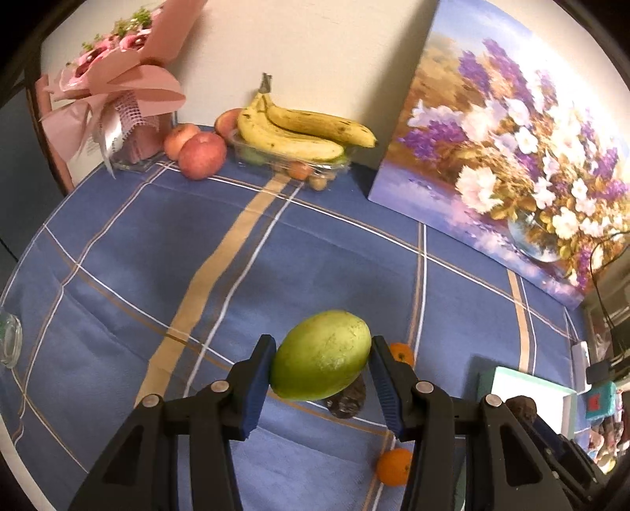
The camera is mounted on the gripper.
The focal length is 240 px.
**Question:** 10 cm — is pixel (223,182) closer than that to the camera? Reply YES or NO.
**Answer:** NO.

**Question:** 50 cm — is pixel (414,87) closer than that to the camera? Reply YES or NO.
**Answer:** YES.

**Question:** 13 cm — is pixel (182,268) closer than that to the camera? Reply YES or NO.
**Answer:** NO.

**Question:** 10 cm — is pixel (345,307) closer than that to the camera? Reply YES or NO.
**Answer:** NO.

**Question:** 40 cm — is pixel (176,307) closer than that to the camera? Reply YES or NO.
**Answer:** YES.

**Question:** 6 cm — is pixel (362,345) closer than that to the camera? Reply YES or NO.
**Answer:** NO.

